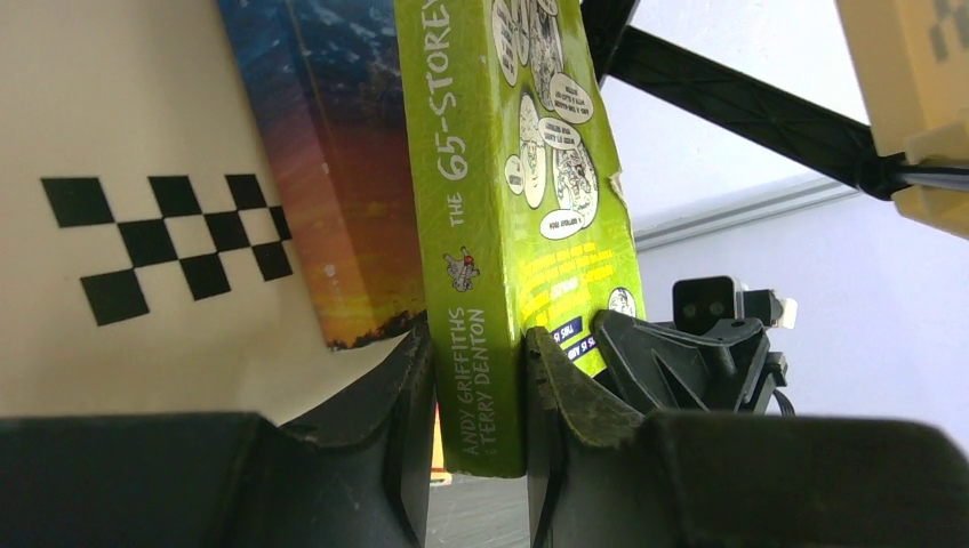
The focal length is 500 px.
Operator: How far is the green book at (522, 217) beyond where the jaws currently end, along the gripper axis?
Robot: 0.024 m
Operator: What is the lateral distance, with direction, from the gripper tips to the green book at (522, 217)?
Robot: 0.014 m right
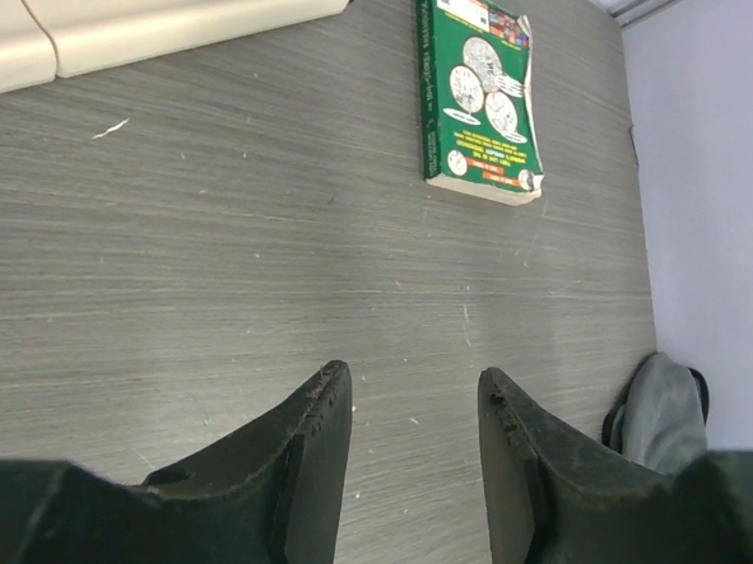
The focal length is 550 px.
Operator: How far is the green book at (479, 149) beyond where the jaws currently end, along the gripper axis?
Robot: 0.359 m
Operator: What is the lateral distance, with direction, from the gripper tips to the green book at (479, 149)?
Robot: 0.057 m right
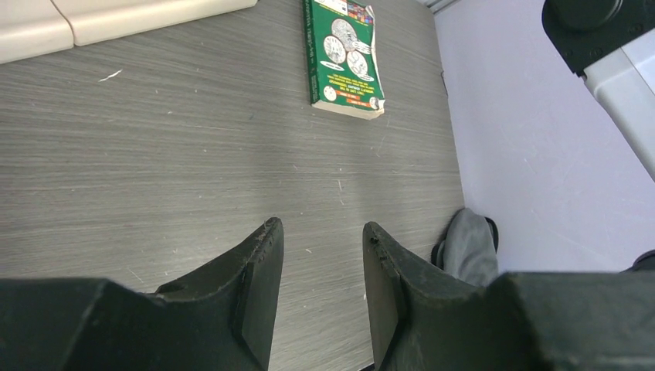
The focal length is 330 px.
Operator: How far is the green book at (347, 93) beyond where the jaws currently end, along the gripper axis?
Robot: 0.357 m
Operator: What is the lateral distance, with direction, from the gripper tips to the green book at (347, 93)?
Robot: 0.033 m right
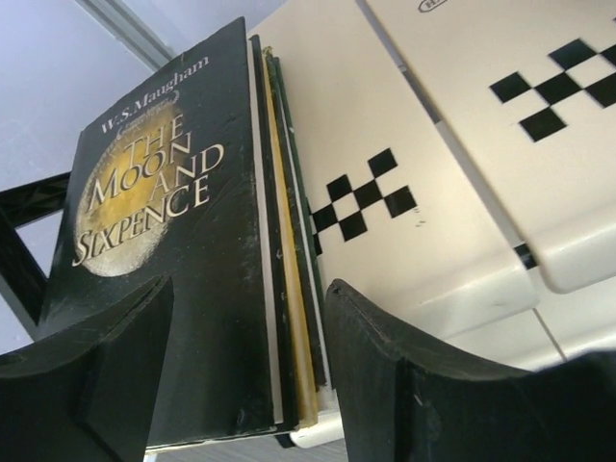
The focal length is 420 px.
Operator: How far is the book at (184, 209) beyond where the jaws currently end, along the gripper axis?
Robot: 0.052 m
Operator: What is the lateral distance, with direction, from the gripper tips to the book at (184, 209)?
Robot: 0.030 m left
